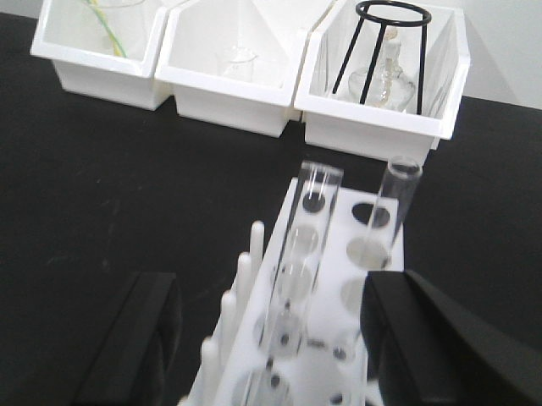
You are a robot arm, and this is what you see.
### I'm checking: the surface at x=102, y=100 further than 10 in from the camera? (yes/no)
Yes

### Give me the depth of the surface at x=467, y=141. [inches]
20.6 in

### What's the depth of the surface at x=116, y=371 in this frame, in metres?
0.073 m

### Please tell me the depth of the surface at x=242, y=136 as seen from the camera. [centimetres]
49.3 cm

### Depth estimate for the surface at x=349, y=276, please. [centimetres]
21.5 cm

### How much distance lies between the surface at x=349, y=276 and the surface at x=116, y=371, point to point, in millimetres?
158 mm

